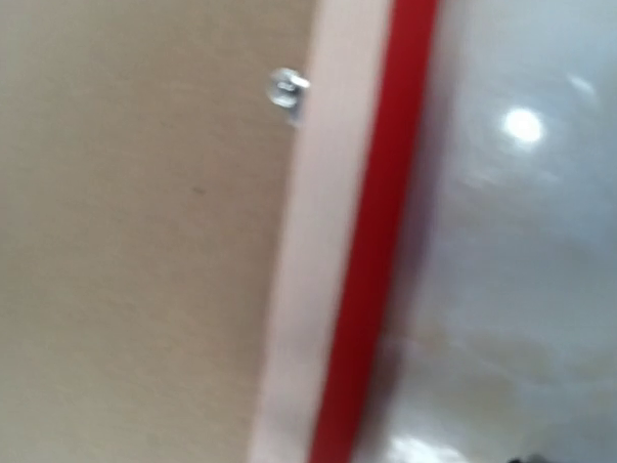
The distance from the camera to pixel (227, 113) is 4.9 in.
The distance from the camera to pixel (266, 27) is 5.2 in.
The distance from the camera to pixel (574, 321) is 3.5 in.
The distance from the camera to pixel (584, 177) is 3.4 in.
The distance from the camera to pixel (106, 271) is 6.2 in.
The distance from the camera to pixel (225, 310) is 5.1 in.
